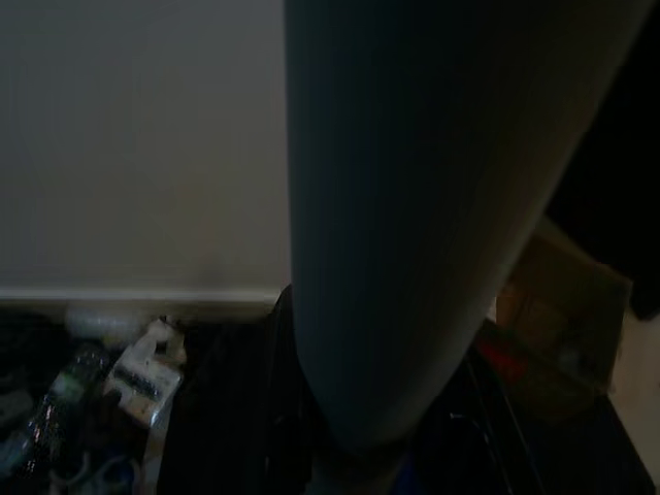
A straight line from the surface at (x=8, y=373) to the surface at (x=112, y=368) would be 161 millimeters long.
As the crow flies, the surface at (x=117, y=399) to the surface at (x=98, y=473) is 116 millimeters.
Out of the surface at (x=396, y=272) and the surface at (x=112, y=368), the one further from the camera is the surface at (x=112, y=368).
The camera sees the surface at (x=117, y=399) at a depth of 715 millimeters.
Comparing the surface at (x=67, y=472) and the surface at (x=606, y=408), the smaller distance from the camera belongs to the surface at (x=67, y=472).
